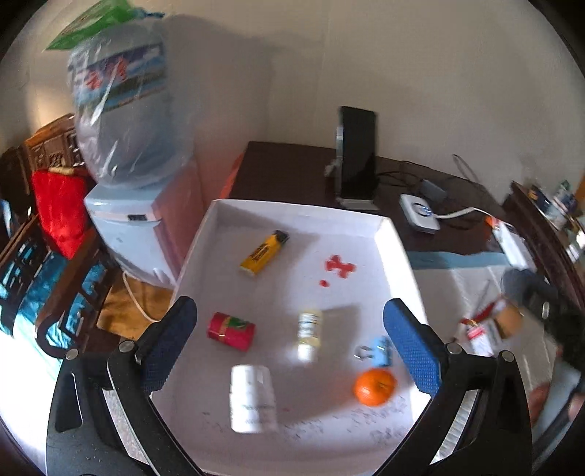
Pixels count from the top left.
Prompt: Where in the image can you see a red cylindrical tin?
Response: 230,331

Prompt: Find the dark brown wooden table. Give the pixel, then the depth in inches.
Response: 293,172, 17.4 inches

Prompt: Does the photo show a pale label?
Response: yes

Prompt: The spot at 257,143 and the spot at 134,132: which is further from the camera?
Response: the spot at 257,143

